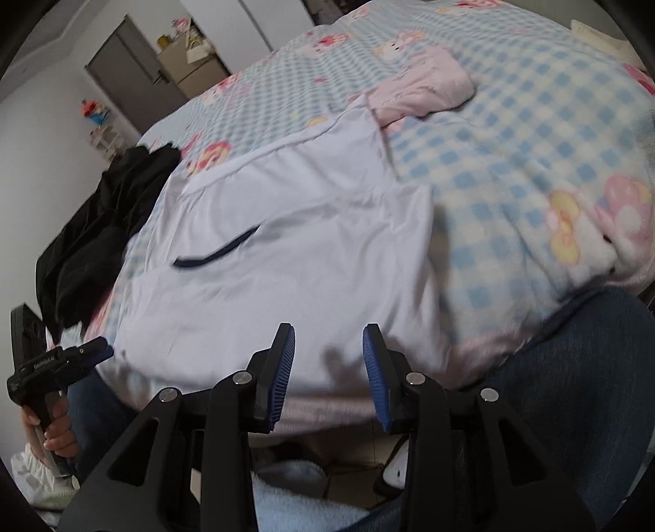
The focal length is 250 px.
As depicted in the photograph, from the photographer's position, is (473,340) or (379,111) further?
(379,111)

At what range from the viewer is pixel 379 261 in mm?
157

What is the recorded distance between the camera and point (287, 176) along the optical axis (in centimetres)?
28.8

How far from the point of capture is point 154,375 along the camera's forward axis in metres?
0.20

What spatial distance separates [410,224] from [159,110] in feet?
10.60

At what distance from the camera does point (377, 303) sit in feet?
0.48

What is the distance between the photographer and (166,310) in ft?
0.77

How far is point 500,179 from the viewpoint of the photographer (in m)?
0.15

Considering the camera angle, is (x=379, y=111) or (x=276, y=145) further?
(x=276, y=145)

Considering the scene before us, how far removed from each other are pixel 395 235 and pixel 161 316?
25.2 centimetres

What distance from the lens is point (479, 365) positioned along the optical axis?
14.6 cm

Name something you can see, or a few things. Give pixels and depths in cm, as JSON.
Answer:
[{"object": "checked bedspread", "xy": [512, 135], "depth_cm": 16.5}, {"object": "pink garment", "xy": [426, 86], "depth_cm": 23.8}, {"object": "white shirt", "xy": [287, 254], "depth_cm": 19.8}]

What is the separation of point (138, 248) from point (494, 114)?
547 millimetres

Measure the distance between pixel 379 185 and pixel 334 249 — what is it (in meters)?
0.07

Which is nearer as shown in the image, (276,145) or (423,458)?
(423,458)

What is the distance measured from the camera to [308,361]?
146mm

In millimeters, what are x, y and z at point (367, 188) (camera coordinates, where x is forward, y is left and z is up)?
(203, -35, 65)

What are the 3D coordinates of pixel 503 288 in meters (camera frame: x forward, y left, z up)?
(0.136, -0.117, -0.015)
